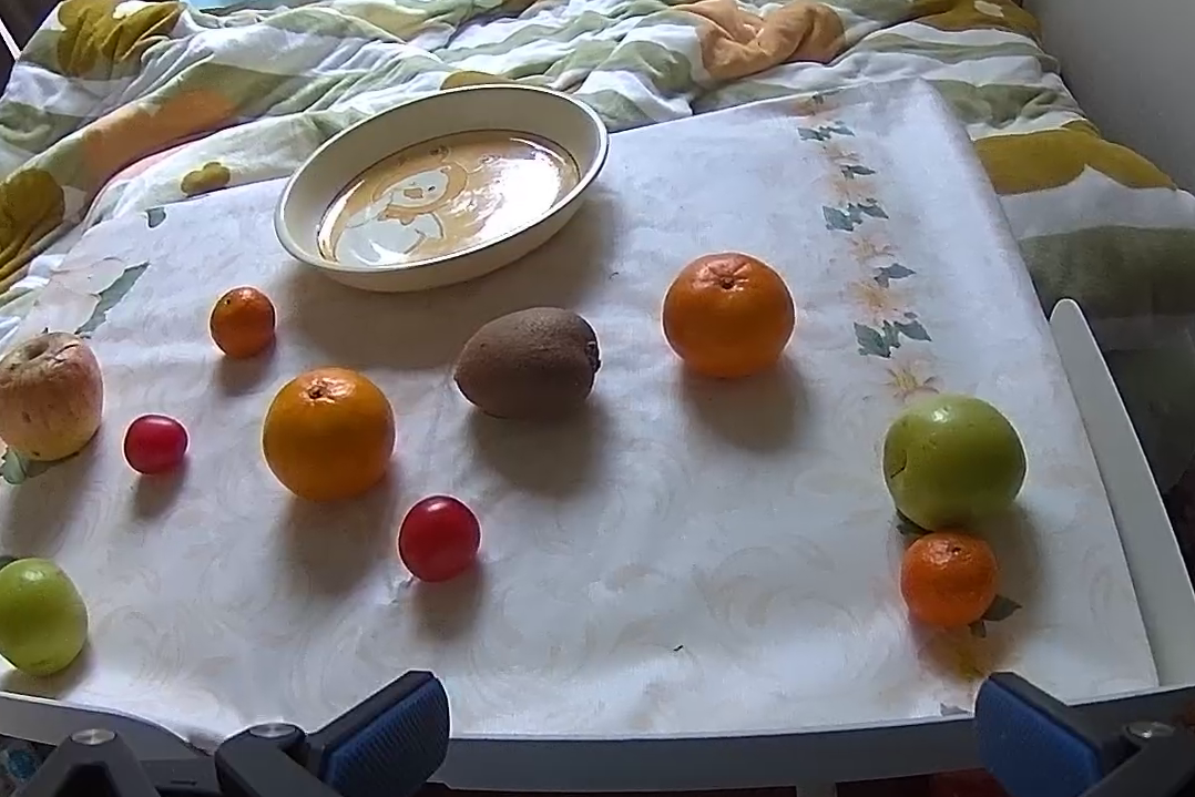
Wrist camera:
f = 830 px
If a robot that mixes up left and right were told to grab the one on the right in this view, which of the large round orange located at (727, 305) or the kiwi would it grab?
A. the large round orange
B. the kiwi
B. the kiwi
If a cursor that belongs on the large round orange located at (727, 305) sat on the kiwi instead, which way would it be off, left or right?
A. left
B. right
A. left
